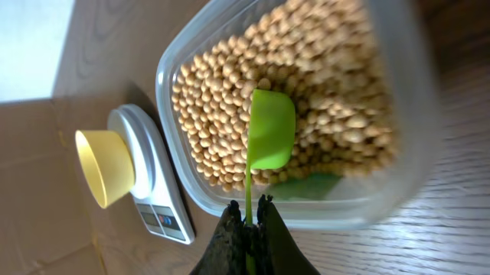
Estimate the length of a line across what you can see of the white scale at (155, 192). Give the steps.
True span ≈ 21.6 cm
Opposite edges: (124, 105), (173, 240)
Span in the image = √((173 − 124)² + (240 − 105)²) = 144 px
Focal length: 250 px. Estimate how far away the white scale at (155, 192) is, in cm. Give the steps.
Depth = focal length × true span ÷ span in the image = 250 × 21.6 ÷ 144 = 37.5 cm
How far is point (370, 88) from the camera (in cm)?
10.2
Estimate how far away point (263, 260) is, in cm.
6.2
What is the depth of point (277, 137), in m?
0.12
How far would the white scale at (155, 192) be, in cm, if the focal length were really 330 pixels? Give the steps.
Depth = focal length × true span ÷ span in the image = 330 × 21.6 ÷ 144 = 49.5 cm
